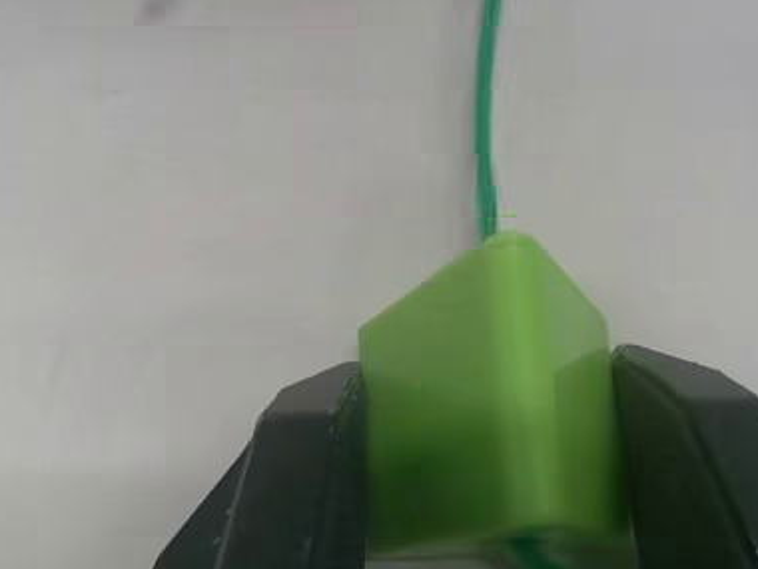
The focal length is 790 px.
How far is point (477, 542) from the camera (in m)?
0.080
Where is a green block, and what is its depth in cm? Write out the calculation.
Location: (489, 362)
Endpoints: (469, 252), (499, 542)
Size in the image = √((499 - 469)² + (542 - 252)²) = 292 px
Actual size ≈ 3.1 cm
Distance from the camera = focal length × actual size / size in the image = 790 × 3.1 / 292 = 8.4 cm
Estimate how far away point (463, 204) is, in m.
0.111
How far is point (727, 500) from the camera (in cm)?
6.4
